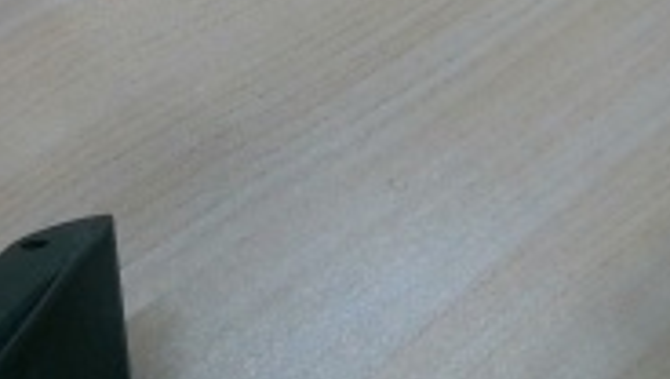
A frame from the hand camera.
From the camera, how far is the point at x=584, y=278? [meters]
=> 0.111 m.
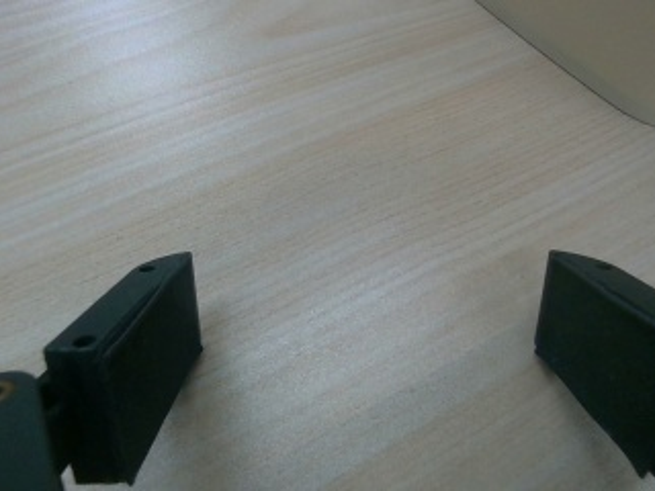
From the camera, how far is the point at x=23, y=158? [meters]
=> 0.132 m.
